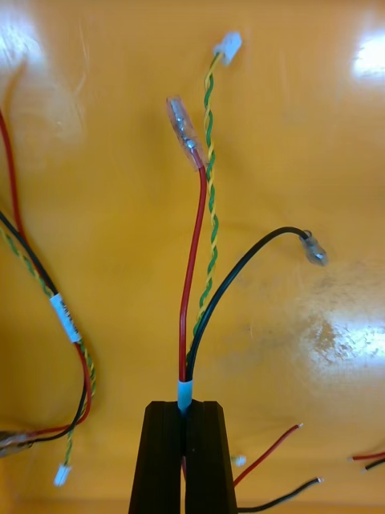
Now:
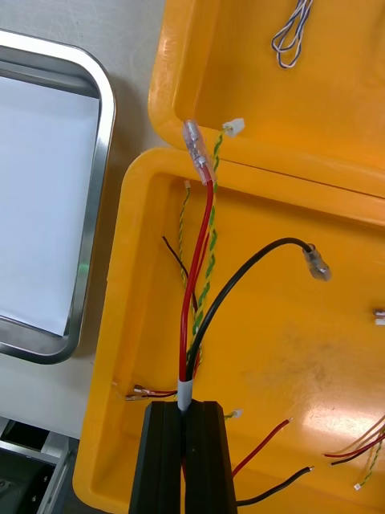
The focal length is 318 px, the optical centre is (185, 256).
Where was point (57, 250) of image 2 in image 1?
out of view
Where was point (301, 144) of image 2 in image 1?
out of view
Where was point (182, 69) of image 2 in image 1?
out of view
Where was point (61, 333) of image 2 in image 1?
out of view
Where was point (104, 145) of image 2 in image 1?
out of view
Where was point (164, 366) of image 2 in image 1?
[36, 388]
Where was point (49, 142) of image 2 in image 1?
out of view
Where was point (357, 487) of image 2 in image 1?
out of view
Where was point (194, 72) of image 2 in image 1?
out of view
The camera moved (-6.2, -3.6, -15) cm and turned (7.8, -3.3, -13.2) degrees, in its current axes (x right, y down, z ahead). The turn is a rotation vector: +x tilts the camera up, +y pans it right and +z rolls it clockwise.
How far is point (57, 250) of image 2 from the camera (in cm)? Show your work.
Match in image 1: out of view, so can't triangulate
Depth ≈ 28.5 cm
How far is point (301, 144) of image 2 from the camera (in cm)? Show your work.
Match in image 1: out of view, so can't triangulate
Depth ≈ 23.8 cm
